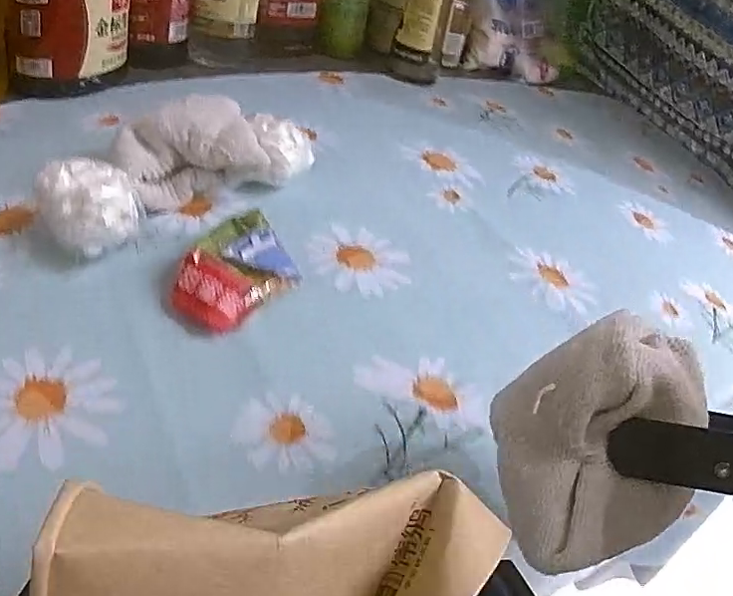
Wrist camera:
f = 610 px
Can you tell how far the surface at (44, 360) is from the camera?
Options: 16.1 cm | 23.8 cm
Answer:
23.8 cm
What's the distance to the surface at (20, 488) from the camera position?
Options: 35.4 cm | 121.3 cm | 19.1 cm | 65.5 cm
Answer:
19.1 cm
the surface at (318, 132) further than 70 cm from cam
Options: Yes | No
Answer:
No
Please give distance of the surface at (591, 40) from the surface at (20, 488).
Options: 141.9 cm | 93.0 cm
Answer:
93.0 cm
